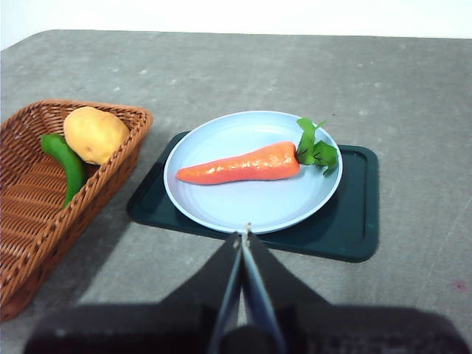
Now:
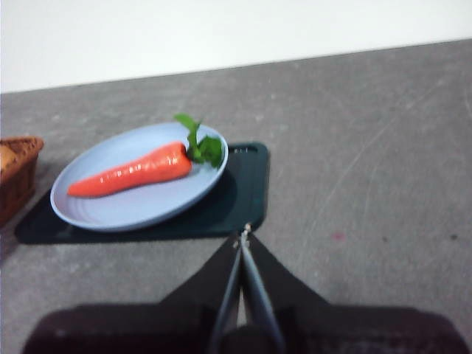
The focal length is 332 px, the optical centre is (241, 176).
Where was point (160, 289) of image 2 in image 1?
hidden
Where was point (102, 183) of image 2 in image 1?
[213, 173]
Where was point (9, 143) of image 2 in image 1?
[117, 112]
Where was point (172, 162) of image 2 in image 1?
[283, 164]
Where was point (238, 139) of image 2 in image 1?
[341, 138]
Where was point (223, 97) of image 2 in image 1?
[319, 77]
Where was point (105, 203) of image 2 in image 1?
[211, 193]
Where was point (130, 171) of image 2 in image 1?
[242, 166]
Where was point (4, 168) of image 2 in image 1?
[122, 145]
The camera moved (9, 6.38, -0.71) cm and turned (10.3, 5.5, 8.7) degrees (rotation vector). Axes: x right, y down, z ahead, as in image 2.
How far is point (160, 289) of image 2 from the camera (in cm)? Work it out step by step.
Same point in image 1: hidden, so can't triangulate
Estimated depth ~ 27.5 cm
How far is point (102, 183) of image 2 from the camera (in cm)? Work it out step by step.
Same point in image 1: (213, 173)
Lens distortion: small
With the camera's turn undone = (213, 173) rotated by (-10.3, -5.5, -8.7) degrees = (184, 240)
Shift in x = 184 - 102 = 82 px
Pixels from centre = 184 - 241 = -57 px
Depth = (focal length * move right - pixels from centre * move ahead) / shift = (332 * 9 - (-57) * (-0.71)) / 82 = (2988 - 40.47) / 82 = 2947.53 / 82 = 35.9 cm
